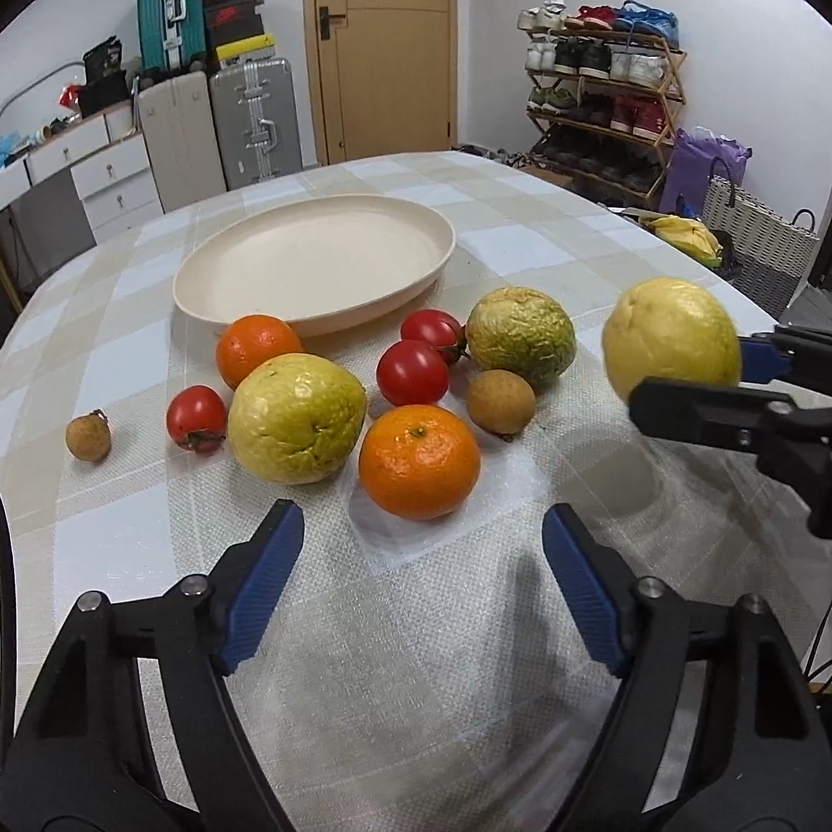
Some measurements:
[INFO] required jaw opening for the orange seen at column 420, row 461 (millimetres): 47
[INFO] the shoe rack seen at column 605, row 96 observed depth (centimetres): 130
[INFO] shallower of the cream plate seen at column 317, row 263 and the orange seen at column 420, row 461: orange
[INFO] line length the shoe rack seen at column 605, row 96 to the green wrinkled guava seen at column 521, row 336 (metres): 1.98
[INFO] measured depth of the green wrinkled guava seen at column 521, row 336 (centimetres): 18
